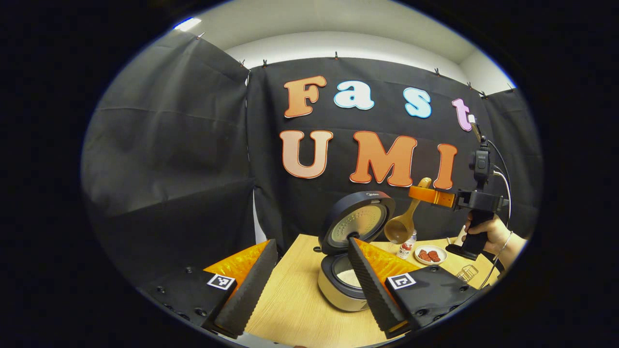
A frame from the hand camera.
Is pixel (274, 118) in front of pixel (224, 198), as seen from the camera?
No.
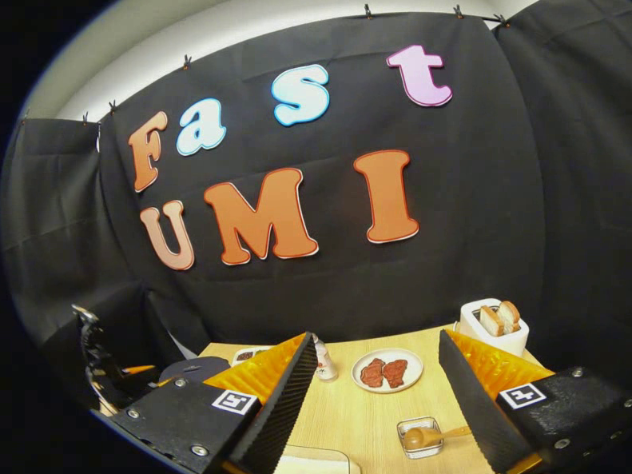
Is pixel (504, 188) in front of pixel (195, 320), as seen from the camera?
Yes.
